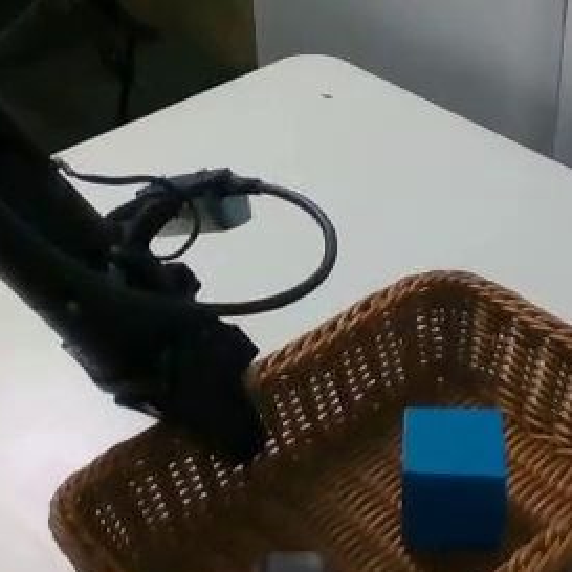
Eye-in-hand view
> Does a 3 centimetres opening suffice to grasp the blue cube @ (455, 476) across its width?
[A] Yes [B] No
[B]
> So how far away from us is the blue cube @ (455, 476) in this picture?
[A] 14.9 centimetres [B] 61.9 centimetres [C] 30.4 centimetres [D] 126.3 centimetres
[B]
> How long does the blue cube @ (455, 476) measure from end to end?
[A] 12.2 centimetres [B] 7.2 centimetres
[B]
